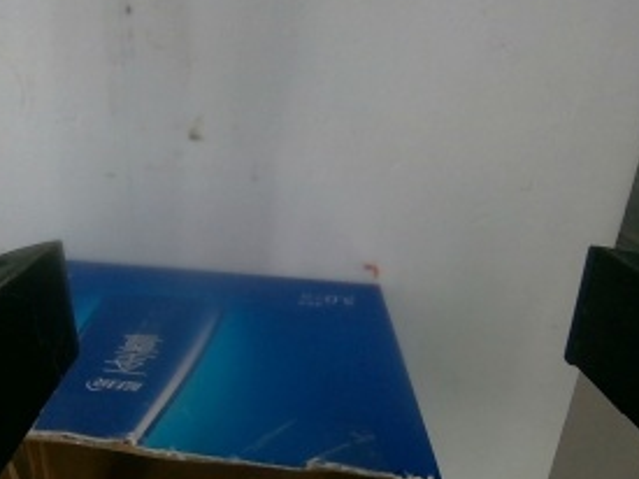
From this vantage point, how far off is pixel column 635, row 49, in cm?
I'd estimate 28.7 centimetres.

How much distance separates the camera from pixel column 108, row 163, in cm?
Close to 29.5 centimetres.

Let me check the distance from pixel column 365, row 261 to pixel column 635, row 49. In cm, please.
Roughly 18.5 centimetres in a straight line.

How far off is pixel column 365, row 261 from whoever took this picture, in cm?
Estimated at 32.2 centimetres.

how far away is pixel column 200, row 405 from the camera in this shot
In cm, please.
19.1 centimetres from the camera.

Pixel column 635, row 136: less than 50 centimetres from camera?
yes

